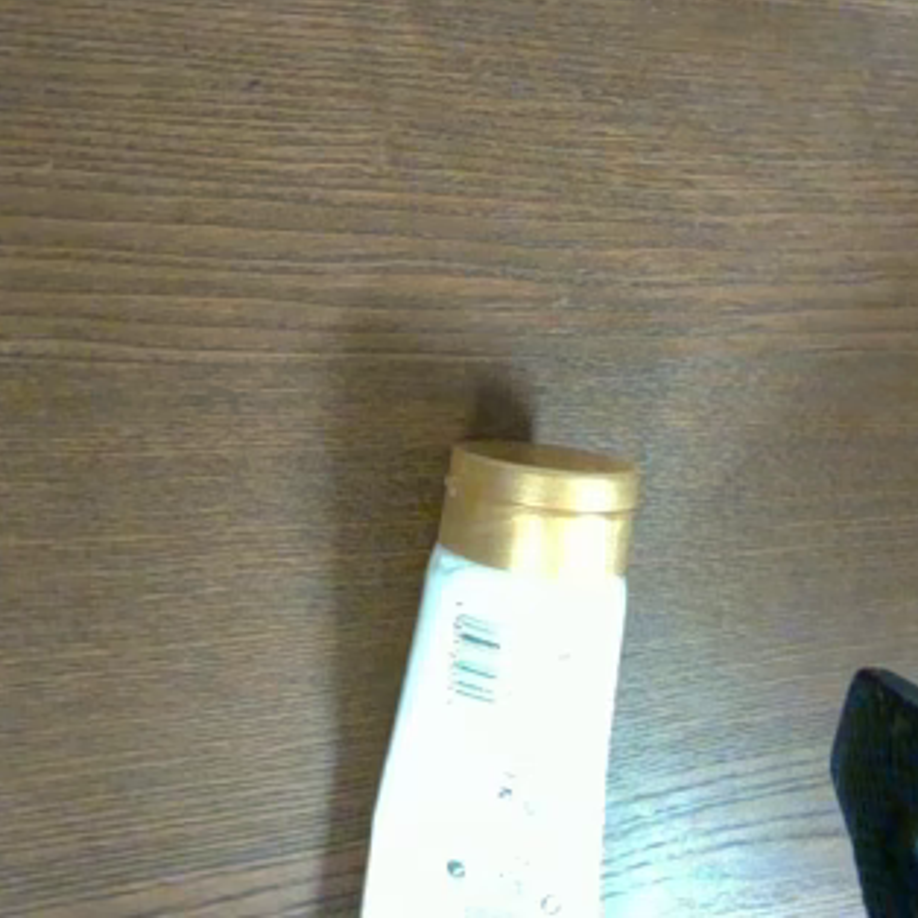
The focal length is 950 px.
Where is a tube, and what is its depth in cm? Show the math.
Pixel: (492, 790)
Edges: (408, 676), (611, 695)
Apparent size = √((611 − 408)² + (695 − 676)²) = 204 px
True size ≈ 5.1 cm
Depth = focal length × true size ÷ apparent size = 950 × 5.1 ÷ 204 = 23.8 cm
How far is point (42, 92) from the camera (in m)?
0.23
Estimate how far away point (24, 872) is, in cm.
24.4
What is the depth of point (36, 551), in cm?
23.9
